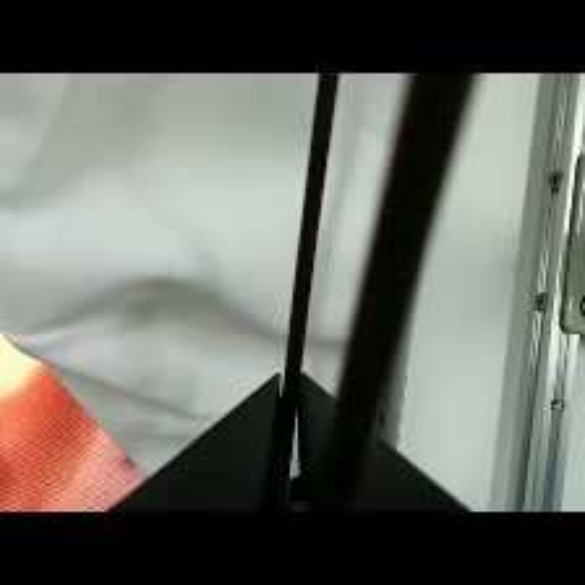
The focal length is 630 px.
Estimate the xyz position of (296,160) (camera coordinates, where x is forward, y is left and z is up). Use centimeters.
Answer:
(30.1, -1.1, 6.8)

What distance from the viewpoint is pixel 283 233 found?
29.6 cm

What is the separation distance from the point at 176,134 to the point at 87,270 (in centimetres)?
7.4

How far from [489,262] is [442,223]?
0.036m

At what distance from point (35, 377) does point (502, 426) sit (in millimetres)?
239

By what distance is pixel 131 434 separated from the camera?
0.273 m

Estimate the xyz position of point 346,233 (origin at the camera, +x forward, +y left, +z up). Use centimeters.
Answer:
(30.9, -3.6, 3.4)

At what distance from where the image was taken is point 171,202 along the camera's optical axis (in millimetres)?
280

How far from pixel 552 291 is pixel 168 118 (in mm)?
220

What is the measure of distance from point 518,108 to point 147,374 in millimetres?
249

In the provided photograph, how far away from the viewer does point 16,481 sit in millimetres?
264

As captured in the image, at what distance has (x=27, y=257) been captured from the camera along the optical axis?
0.859ft

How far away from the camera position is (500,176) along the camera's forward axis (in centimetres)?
34.5

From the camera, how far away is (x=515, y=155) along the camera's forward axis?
0.348m

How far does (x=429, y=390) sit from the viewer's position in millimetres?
326

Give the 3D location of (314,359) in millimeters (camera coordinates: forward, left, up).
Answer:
(302, -20, -27)

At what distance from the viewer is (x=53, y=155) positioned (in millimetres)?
267
